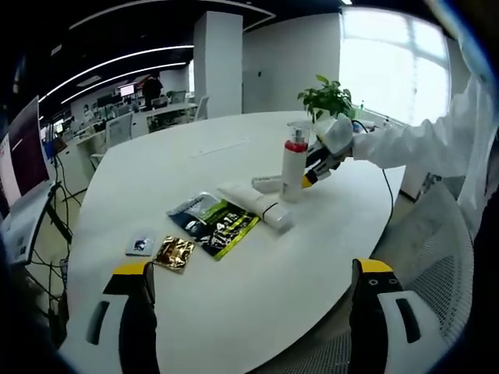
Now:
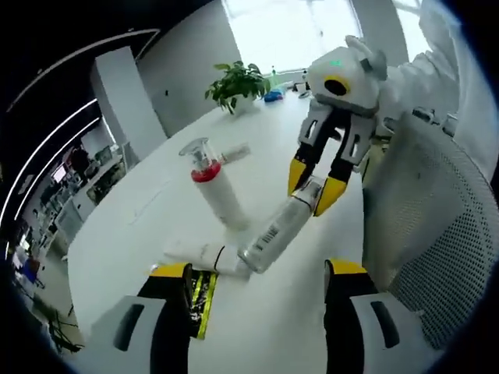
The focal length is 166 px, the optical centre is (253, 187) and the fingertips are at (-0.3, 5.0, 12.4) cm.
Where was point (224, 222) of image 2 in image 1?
[283, 188]
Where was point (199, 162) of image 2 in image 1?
[297, 137]
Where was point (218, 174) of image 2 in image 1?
[303, 153]
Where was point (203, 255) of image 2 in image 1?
[258, 201]
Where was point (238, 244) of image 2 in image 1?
[285, 209]
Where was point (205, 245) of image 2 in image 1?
[262, 195]
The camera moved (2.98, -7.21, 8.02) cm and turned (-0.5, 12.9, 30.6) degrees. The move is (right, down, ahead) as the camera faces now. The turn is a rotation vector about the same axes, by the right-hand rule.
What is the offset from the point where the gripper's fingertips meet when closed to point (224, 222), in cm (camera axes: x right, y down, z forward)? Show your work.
Same point in image 1: (283, 188)
Lens distortion: small
Without the rotation = (283, 188) rotated by (0.5, -12.9, -30.6) degrees = (243, 181)
Shift in y = 181 − 222 = -41 px
Pixels from centre = 181 − 187 = -6 px
Depth = (focal length × move down − pixels from centre × move ahead) / shift = (166 × (-7.21) − (-6) × 8.02) / (-41) = (-1196.86 − (-48.12)) / (-41) = -1148.74 / (-41) = 28.0 cm
Right of the camera = (x − centre x) × depth / focal length = (224 − 253) × 28.0 / 166 = -4.9 cm
Down from the camera = (y − centre y) × depth / focal length = (222 − 187) × 28.0 / 166 = 5.9 cm
Offset = (right, down, depth) − fingertips = (-4.9, 5.9, 28.0) − (-0.3, 5.0, 12.4) = (-4.6, 0.9, 15.6) cm
Would closing now pinch that exact spot? no
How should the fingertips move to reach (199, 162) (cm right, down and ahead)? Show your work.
Same point in image 1: (297, 137)
Lens distortion: too large to triangulate
Estimated depth ≈ 21.1 cm
Right of the camera ≈ -7.1 cm
Down from the camera ≈ -3.4 cm
Offset = (right, down, depth) − fingertips = (-7.1, -3.4, 21.1) − (-0.3, 5.0, 12.4) = (-6.8, -8.4, 8.7) cm
Would closing now pinch that exact spot? no
